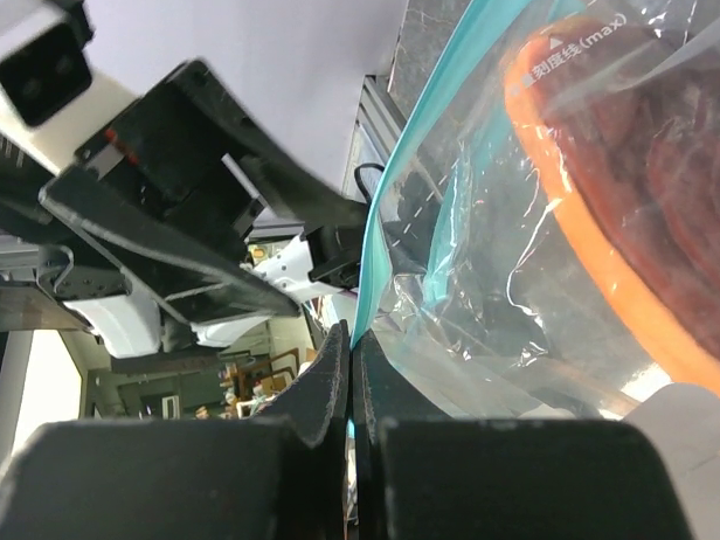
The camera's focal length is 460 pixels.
From the camera's viewpoint, the closer of the spot at pixel (311, 166) and the spot at pixel (7, 375) is the spot at pixel (311, 166).
From the camera's viewpoint, the closer of the spot at pixel (318, 37) and the spot at pixel (40, 45) is the spot at pixel (40, 45).
From the camera's viewpoint, the closer of the spot at pixel (317, 157) and the spot at pixel (175, 278) is the spot at pixel (175, 278).
From the lens, the spot at pixel (12, 367) is about 3.64 meters away.
